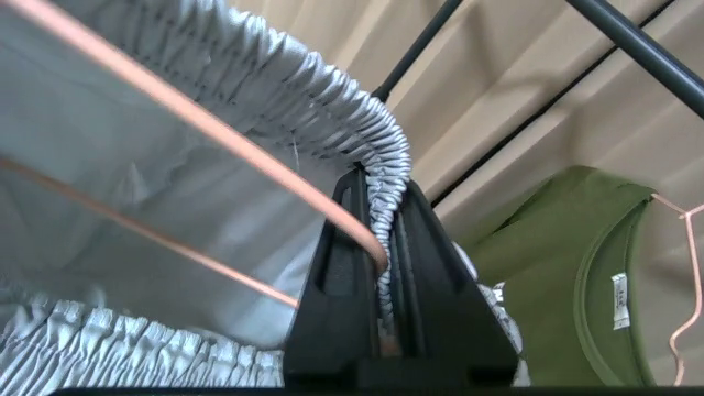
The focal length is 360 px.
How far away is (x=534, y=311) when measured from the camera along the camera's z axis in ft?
1.205

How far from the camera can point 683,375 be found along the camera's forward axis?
546 mm

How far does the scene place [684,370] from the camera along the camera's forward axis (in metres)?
0.546

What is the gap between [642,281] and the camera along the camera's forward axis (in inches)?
21.79
